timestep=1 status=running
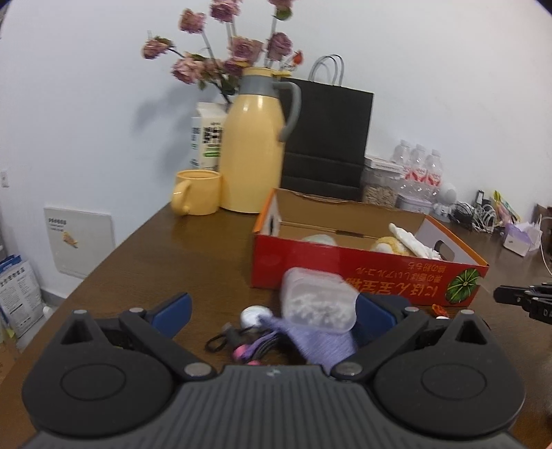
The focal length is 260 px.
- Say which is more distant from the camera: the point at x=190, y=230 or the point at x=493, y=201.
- The point at x=493, y=201
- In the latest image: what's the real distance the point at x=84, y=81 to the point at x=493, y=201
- 163 centimeters
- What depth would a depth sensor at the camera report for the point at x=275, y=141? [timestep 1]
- 51 centimeters
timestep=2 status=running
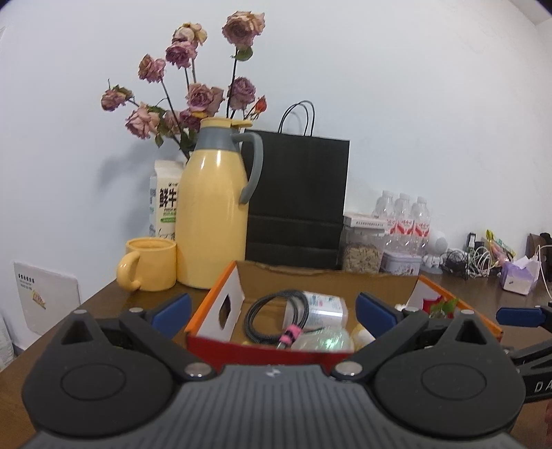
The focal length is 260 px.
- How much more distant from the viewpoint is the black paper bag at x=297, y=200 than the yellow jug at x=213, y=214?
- 16 centimeters
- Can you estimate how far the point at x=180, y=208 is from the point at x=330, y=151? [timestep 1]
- 41 centimeters
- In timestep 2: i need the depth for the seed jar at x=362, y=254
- 60 centimeters
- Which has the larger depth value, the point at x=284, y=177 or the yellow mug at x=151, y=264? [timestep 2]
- The point at x=284, y=177
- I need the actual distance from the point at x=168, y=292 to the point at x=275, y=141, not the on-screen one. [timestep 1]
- 37 centimeters
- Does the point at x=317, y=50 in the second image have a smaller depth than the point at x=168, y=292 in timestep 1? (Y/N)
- N
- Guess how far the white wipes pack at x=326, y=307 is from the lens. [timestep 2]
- 33 centimeters
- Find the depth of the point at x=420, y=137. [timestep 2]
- 69 centimeters
